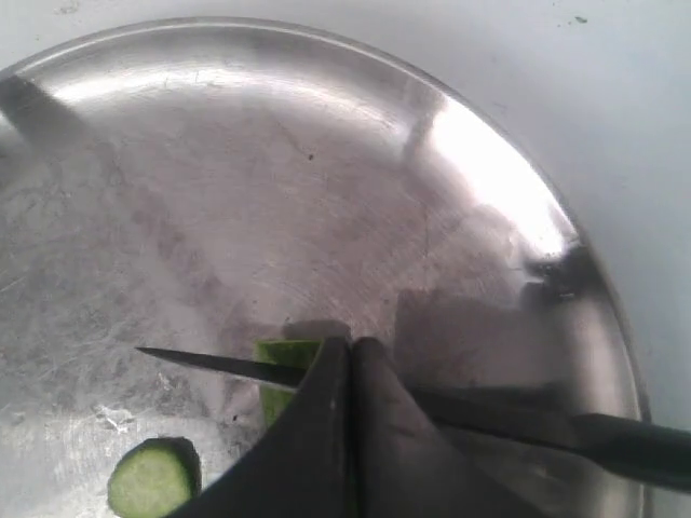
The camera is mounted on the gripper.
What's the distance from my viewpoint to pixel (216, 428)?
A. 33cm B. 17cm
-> B
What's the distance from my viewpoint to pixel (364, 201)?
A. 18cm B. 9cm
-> A
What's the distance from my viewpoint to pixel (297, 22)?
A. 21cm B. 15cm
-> A
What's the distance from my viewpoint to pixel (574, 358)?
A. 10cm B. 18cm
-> B
